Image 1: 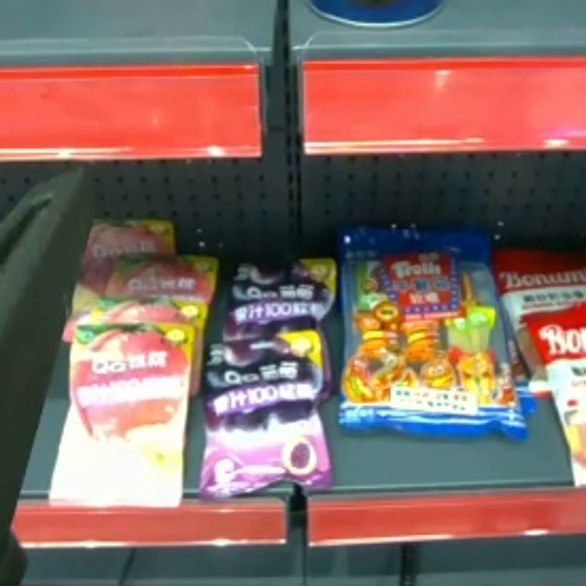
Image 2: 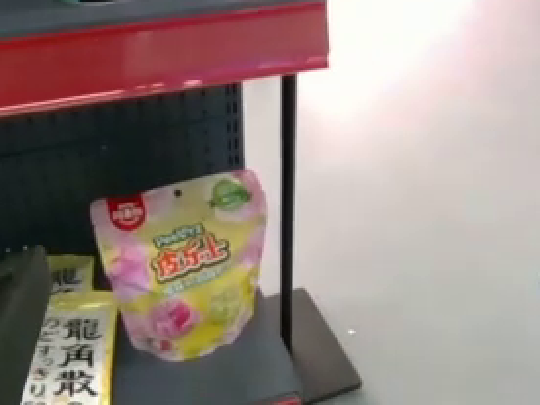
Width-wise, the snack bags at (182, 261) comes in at 6.4 inches.
